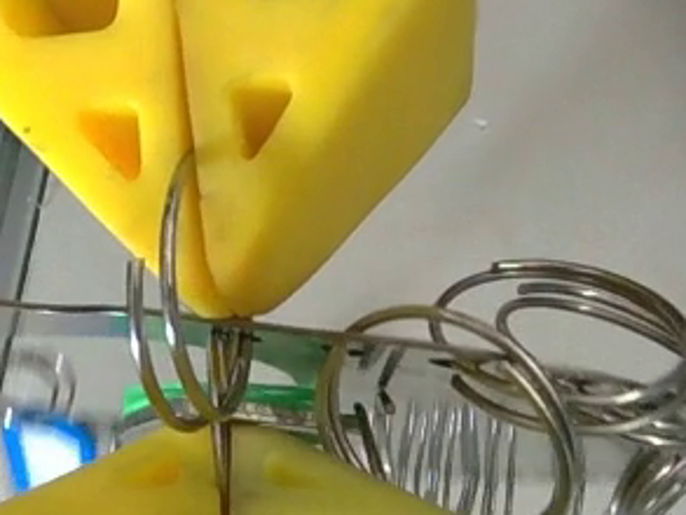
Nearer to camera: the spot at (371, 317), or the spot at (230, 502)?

the spot at (230, 502)

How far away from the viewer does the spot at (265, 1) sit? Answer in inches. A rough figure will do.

3 inches

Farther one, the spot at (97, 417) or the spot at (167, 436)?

the spot at (97, 417)

